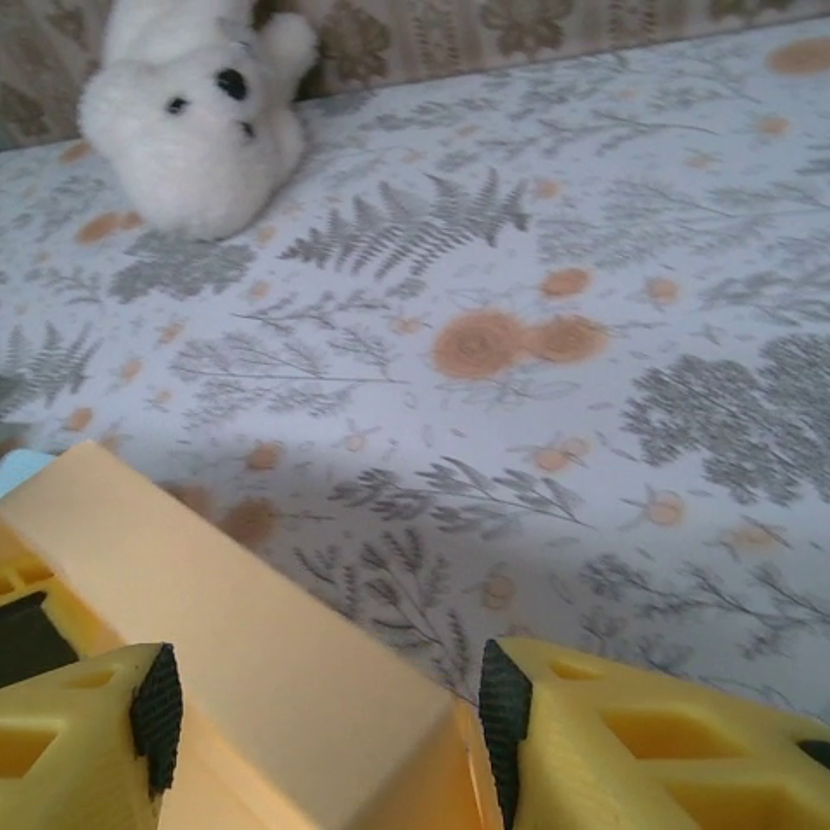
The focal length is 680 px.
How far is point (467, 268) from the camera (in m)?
0.372
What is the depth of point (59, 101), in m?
0.729
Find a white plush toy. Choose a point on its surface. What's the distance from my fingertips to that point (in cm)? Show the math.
Where the fingertips would meet: at (331, 671), depth: about 9.3 cm
White plush toy: at (185, 108), depth: about 42.0 cm
Forward = object depth - fingertip depth = 42.0 - 9.3 = 32.7 cm
Right of the fingertips: about -8.7 cm
Down from the fingertips: about -22.7 cm
Total distance = sqrt(forward^2 + right^2 + down^2) = sqrt(32.7^2 + (-8.7)^2 + (-22.7)^2) = 40.7 cm
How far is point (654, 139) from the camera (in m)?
0.384
